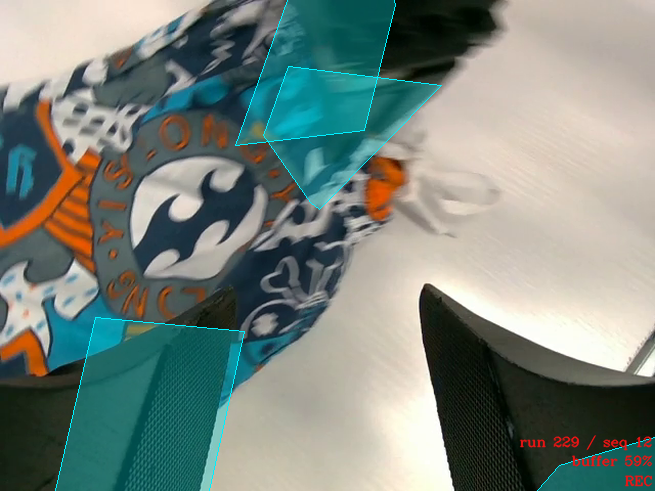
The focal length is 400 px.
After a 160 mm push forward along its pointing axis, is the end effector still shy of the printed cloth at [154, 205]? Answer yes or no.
No.
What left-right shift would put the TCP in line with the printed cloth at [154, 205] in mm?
Left: 120 mm.
